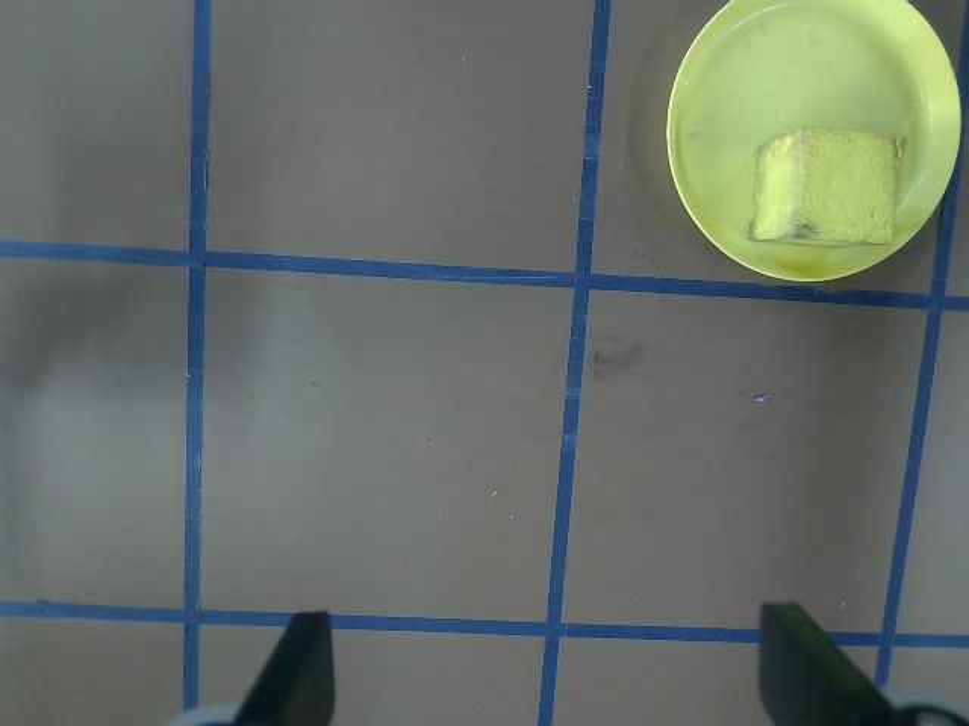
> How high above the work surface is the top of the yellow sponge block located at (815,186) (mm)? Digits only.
55
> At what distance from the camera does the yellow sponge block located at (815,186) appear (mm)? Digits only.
397
